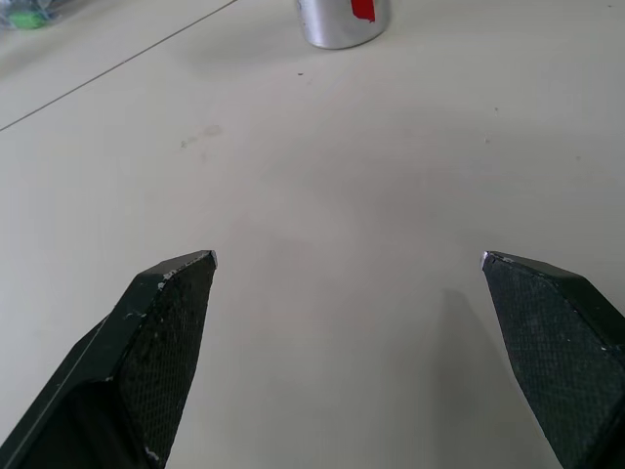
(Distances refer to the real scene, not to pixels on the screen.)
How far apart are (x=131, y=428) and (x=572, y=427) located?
0.074 m

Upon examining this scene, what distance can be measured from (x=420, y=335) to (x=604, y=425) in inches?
1.73

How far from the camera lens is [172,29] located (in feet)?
0.821

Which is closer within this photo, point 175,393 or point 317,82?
point 175,393

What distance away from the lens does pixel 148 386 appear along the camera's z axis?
6.3 cm

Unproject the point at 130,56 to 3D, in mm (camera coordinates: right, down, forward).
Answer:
(-117, -116, 244)

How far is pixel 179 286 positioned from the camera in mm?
77

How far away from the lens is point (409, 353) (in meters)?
0.097

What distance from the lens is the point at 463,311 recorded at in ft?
0.335

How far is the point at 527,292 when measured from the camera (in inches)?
3.10

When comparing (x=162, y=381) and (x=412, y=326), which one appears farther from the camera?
(x=412, y=326)

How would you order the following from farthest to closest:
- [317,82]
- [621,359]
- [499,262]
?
[317,82] > [499,262] > [621,359]

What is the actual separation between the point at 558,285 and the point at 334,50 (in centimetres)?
17.2

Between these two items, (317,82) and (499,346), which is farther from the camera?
(317,82)

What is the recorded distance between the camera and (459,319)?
3.99 inches

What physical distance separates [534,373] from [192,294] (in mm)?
73

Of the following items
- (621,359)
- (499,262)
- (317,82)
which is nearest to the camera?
(621,359)

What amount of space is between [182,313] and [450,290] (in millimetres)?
70

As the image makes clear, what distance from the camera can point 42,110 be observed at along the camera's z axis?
23.1 cm

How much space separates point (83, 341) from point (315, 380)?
0.048m

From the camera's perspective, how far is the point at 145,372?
63 mm

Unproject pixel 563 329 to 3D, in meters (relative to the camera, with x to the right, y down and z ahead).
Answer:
(0.045, 0.017, 0.068)

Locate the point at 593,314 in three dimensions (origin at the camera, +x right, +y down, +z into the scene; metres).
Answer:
(0.048, 0.013, 0.065)
